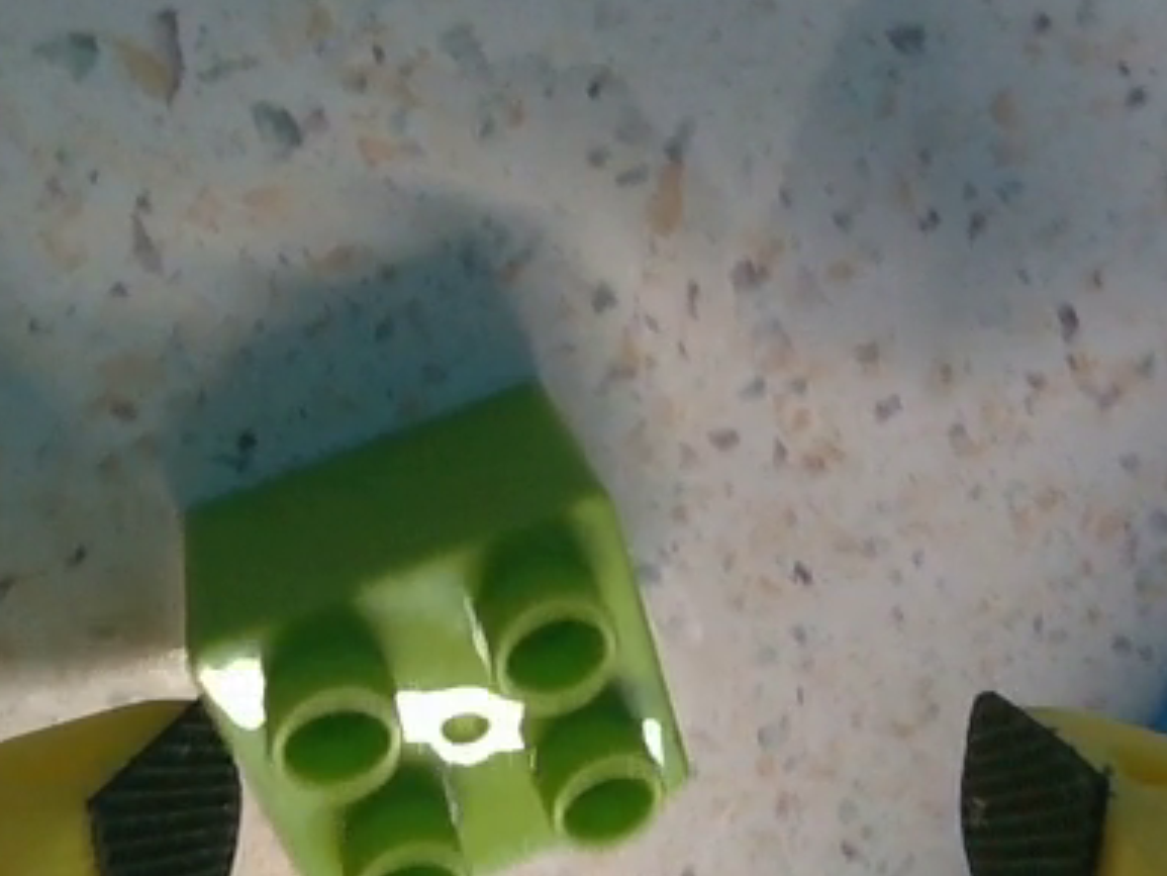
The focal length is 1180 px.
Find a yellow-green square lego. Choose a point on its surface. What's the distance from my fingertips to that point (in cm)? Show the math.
Where the fingertips would meet: pixel (600, 762), depth ≈ 9.3 cm
Yellow-green square lego: pixel (434, 665), depth ≈ 8.5 cm
Forward = object depth - fingertip depth = 8.5 - 9.3 = -0.8 cm
Right of the fingertips ≈ -1.2 cm
Down from the fingertips ≈ -1.0 cm
Straight-line distance = √(forward² + right² + down²) = √((-0.8)² + (-1.2)² + (-1.0)²) = 1.8 cm
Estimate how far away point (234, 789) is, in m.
0.09
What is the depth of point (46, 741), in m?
0.08
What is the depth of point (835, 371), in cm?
11.0
